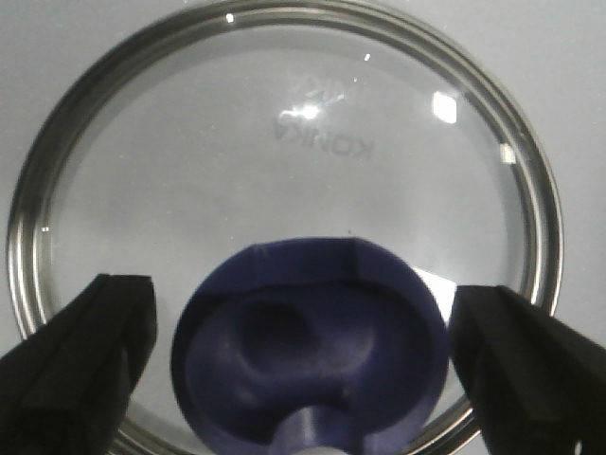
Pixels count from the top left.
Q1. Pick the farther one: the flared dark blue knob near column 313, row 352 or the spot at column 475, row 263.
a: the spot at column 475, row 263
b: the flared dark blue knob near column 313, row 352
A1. a

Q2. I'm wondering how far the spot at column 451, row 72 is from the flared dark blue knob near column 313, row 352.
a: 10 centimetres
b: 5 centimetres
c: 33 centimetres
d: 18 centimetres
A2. a

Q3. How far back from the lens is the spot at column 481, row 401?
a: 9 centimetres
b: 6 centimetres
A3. a

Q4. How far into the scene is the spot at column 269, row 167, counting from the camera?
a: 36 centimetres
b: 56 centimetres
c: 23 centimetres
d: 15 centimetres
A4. d

